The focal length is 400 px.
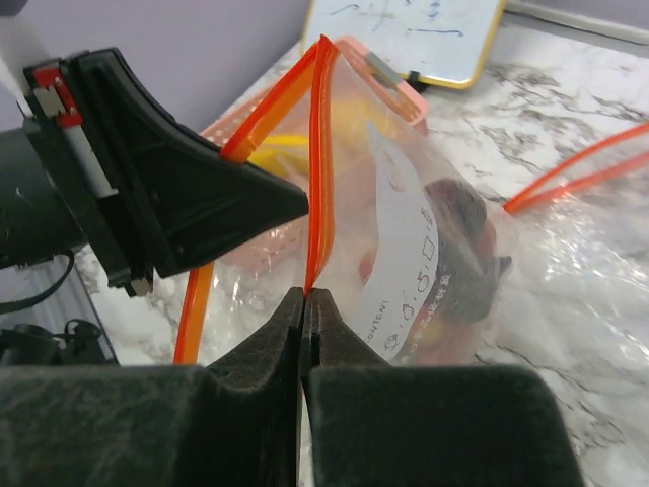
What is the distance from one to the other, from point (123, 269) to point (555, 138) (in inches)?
17.91

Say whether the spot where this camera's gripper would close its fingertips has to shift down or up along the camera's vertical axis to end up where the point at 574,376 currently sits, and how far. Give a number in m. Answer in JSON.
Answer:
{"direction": "down", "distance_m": 0.093}

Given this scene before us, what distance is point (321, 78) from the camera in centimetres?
15.9

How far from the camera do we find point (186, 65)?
650 mm

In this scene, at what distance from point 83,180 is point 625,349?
1.321 ft

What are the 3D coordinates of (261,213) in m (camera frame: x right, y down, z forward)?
(-0.035, -0.017, 0.212)

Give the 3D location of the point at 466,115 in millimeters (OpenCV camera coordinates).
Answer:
(177, -164, 501)

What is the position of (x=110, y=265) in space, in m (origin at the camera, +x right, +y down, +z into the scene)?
(-0.092, 0.008, 0.169)

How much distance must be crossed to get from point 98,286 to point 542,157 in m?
0.637

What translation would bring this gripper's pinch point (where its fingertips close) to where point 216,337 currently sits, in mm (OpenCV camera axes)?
(-128, 94, 340)

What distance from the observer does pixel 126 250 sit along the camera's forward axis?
174 mm

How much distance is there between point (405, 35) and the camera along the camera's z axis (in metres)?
0.530

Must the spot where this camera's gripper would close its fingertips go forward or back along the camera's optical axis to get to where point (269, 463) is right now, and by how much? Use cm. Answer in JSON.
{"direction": "back", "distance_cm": 9.1}

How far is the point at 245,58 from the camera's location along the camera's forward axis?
0.702 meters

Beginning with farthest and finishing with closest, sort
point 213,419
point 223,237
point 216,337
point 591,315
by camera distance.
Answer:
1. point 216,337
2. point 591,315
3. point 223,237
4. point 213,419

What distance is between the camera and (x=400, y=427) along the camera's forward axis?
0.102 feet

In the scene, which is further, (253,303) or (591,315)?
(253,303)

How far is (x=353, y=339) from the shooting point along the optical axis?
9.4 cm

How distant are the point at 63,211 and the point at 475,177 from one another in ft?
1.347

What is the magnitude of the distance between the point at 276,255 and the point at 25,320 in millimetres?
470

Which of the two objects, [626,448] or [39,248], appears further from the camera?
[626,448]

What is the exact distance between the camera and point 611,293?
35.2 cm

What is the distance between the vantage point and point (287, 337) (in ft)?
0.309

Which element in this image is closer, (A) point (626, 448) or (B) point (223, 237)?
(B) point (223, 237)

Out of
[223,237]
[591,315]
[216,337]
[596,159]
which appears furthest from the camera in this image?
[216,337]

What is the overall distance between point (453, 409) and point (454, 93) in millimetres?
559

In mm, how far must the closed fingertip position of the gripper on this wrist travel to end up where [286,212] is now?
81
